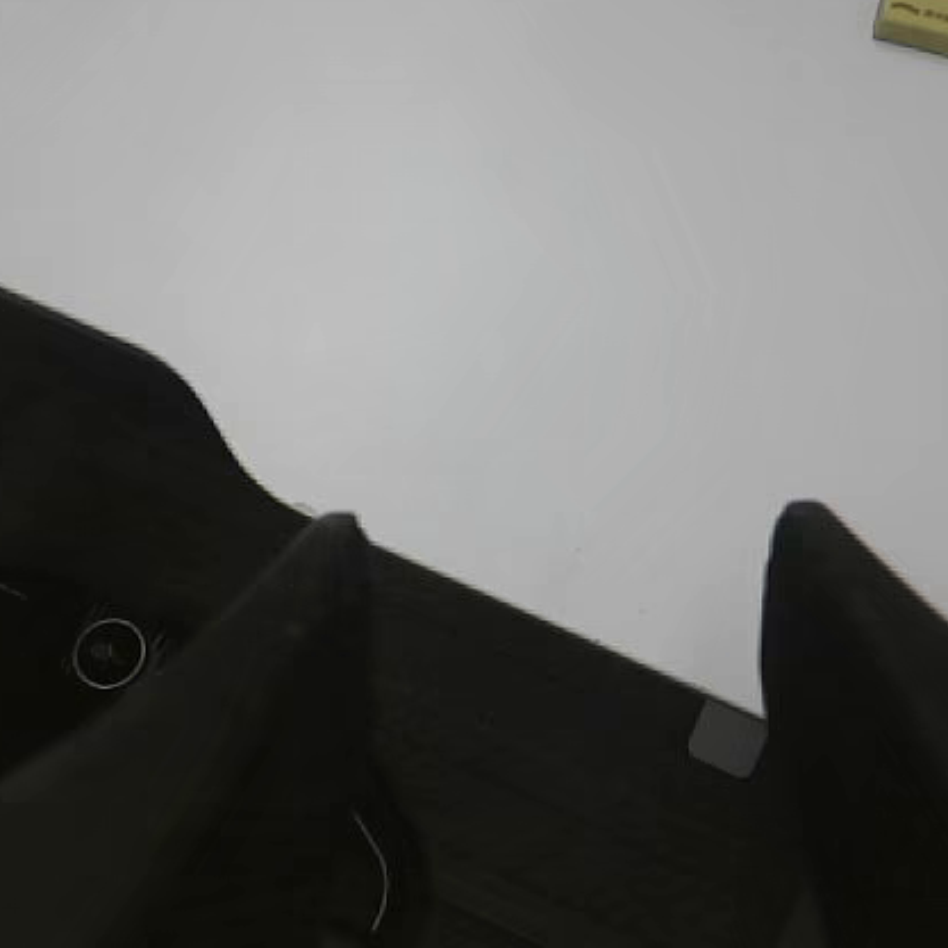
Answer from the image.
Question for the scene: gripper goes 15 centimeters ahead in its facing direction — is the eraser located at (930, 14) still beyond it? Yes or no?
yes
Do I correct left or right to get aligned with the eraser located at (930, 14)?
Pretty sure it's right.
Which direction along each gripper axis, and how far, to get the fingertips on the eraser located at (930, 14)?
Go 11.9 centimeters right, 2.5 centimeters up and 27.1 centimeters forward.
